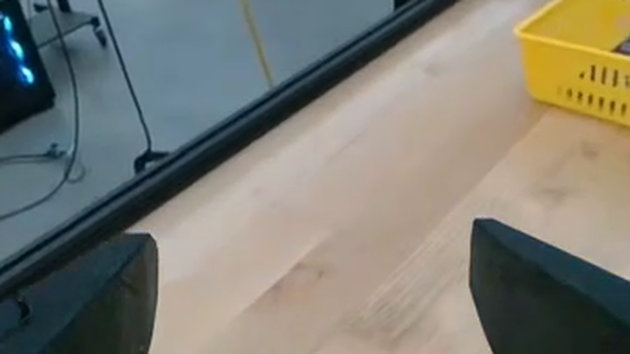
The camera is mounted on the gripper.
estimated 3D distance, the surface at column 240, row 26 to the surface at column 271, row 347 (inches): 104
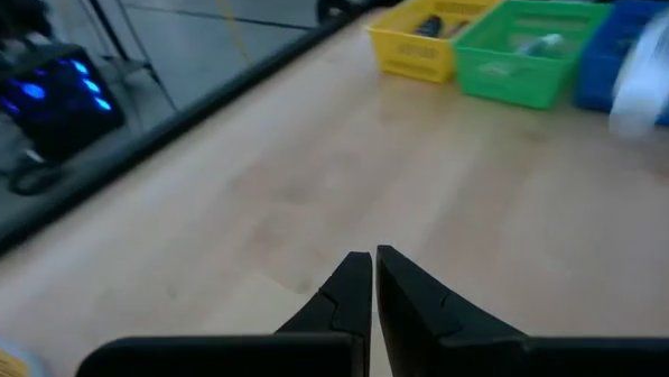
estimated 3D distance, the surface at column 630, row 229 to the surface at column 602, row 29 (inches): 9
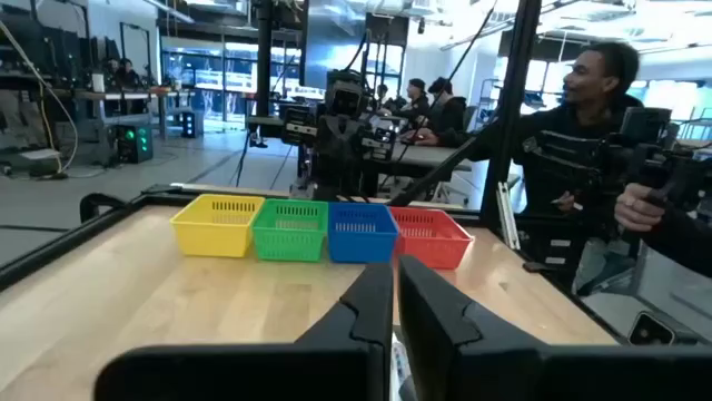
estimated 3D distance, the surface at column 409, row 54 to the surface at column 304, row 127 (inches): 134
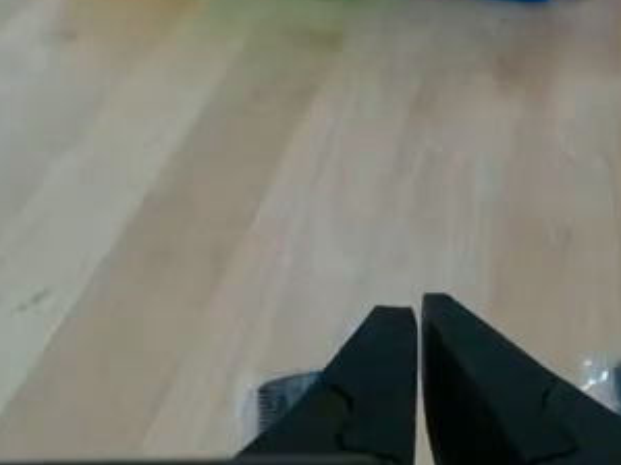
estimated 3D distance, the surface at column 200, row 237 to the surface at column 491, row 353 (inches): 7
